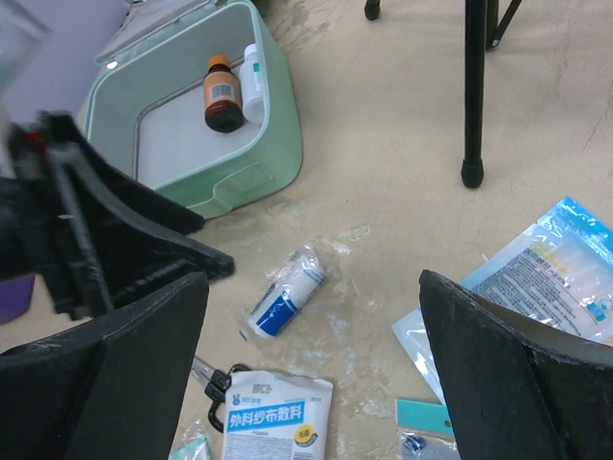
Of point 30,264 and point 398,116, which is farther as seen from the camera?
point 398,116

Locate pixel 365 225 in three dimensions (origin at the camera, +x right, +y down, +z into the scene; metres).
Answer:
(0.057, -0.005, 0.362)

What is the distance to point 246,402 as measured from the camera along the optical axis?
0.329 metres

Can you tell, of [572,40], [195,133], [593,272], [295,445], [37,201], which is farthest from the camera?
[195,133]

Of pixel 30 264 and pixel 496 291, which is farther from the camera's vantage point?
pixel 496 291

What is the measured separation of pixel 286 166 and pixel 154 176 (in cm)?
21.3

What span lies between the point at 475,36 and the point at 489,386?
22.4cm

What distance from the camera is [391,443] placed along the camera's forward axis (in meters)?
0.288

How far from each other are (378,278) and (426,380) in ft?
0.304

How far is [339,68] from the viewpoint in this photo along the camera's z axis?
1.467 ft

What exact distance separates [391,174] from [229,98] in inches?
8.34

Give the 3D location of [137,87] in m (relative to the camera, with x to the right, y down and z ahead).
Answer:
(-0.232, -0.196, 0.523)

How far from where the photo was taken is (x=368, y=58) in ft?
1.424

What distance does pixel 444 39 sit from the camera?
40.0 centimetres

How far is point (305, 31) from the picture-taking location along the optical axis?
0.495 metres

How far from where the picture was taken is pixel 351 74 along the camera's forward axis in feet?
1.431

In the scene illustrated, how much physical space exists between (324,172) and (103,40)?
0.626m

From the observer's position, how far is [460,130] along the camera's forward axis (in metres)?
0.356

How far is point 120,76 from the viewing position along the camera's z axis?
0.503m

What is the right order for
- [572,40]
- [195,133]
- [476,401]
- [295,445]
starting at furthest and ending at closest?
[195,133] > [572,40] > [295,445] > [476,401]

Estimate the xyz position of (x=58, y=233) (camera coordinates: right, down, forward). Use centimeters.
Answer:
(-12.3, 0.2, 18.7)

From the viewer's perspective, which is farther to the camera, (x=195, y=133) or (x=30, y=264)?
(x=195, y=133)

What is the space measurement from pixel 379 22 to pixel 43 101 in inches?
23.50
